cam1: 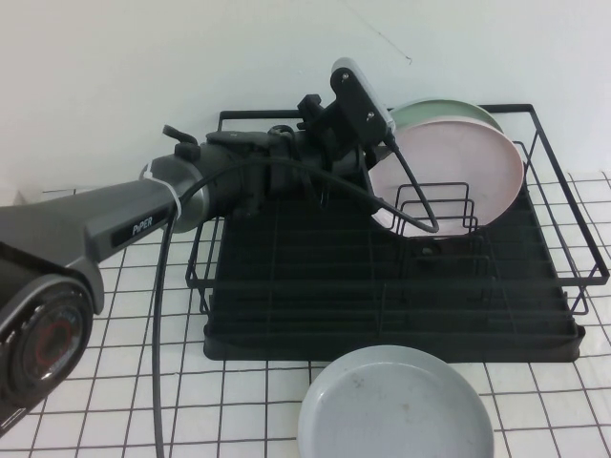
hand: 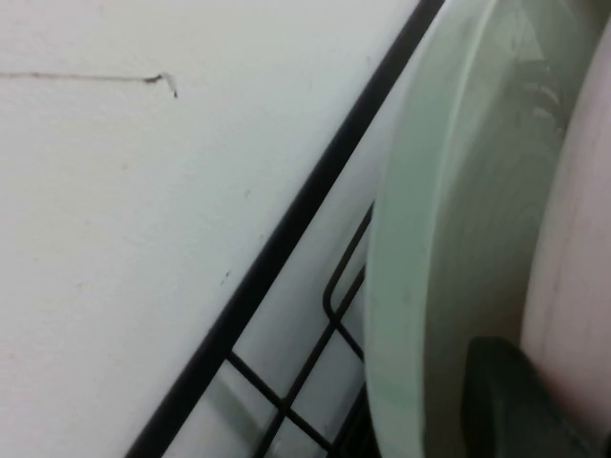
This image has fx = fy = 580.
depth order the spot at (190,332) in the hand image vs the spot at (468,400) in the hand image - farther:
spot at (190,332) in the hand image
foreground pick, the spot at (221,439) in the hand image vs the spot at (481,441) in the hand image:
spot at (481,441) in the hand image
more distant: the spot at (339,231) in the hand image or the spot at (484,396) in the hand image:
spot at (339,231) in the hand image
